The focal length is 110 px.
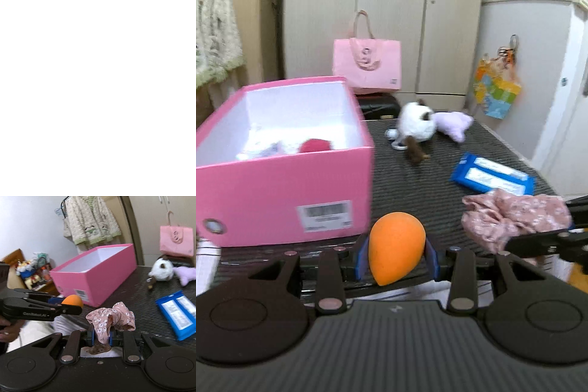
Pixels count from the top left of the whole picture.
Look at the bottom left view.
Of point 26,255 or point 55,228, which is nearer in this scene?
point 26,255

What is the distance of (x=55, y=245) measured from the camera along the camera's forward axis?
1439mm

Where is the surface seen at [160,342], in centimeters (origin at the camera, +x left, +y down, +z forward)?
(-4.7, 3.6, 6.9)

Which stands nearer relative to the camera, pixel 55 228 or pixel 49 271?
pixel 49 271

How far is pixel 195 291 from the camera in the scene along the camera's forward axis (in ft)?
0.794

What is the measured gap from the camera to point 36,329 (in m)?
0.669

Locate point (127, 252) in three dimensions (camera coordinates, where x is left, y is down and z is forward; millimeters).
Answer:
(-106, -155, 385)

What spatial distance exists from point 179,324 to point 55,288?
48.86 inches

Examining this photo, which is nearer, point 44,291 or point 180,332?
point 180,332

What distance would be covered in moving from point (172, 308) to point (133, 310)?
0.100m

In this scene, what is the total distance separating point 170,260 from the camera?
774mm

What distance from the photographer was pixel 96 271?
285 mm

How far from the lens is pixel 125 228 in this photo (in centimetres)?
115.7

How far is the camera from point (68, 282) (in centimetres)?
32.6

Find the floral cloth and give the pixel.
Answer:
[112,318]

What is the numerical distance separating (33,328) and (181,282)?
871 mm

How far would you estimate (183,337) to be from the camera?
0.150 meters

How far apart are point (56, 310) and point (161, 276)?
0.309 m
